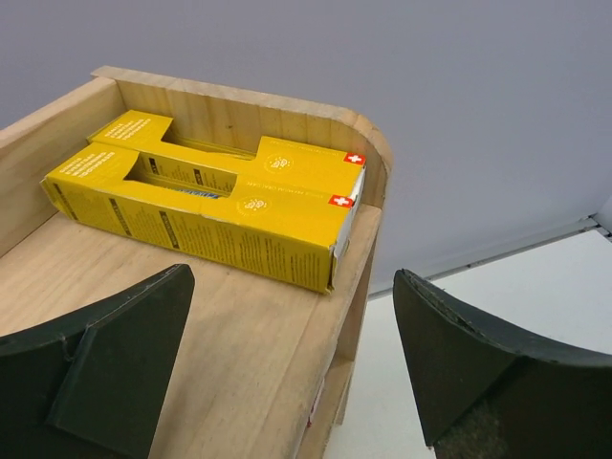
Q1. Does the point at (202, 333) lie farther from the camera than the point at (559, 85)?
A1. Nope

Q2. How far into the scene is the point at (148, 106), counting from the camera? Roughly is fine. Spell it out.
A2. Nine inches

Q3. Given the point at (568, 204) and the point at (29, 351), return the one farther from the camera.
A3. The point at (568, 204)

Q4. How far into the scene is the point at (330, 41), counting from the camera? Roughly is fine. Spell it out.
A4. Fifteen inches

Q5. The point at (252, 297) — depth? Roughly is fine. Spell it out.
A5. Seven inches

